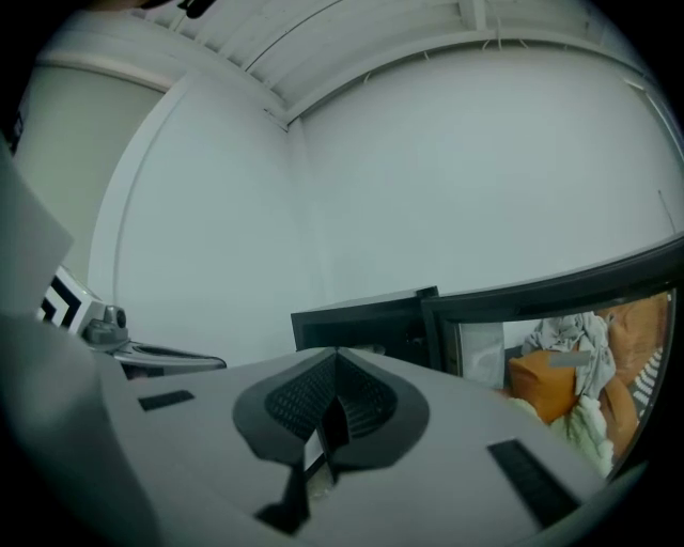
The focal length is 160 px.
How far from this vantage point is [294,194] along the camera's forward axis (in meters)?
1.080

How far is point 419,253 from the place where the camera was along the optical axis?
0.695 metres

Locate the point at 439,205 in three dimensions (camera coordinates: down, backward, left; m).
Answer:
(-0.307, -0.655, -0.451)

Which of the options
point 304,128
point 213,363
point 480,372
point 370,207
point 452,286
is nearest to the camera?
point 213,363

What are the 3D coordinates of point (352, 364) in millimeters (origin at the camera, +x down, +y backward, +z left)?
(56, -89, -6)

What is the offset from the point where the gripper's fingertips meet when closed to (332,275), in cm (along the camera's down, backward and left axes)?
(-3.4, -79.4, 4.8)

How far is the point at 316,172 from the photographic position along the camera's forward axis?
102.9 centimetres

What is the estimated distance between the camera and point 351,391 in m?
0.086

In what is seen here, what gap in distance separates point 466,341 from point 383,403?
0.200 meters

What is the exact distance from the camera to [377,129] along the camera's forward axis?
82.8 cm

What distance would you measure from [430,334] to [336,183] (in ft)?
3.260

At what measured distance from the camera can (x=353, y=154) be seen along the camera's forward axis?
0.901 metres

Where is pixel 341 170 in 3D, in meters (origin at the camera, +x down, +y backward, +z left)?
(-0.648, -0.934, 0.008)

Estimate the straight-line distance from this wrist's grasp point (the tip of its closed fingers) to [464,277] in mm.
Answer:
720

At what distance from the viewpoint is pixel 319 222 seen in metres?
0.974

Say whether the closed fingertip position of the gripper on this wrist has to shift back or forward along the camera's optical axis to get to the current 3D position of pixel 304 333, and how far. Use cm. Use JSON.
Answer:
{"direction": "forward", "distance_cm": 31.3}

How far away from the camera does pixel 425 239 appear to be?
0.683 m

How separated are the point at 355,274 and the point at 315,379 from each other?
0.763 m

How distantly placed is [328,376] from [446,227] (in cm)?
77.2

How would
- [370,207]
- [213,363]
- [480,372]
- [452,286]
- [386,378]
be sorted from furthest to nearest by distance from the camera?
[370,207], [452,286], [480,372], [213,363], [386,378]

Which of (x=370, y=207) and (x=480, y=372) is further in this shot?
(x=370, y=207)

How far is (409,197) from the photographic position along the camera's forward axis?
2.377ft

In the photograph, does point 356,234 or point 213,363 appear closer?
point 213,363

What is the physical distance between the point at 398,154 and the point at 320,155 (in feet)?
1.910

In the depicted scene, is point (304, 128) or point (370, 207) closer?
point (370, 207)

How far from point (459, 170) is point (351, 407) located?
954 millimetres

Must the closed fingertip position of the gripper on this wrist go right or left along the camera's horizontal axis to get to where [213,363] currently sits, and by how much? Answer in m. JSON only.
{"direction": "left", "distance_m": 0.122}
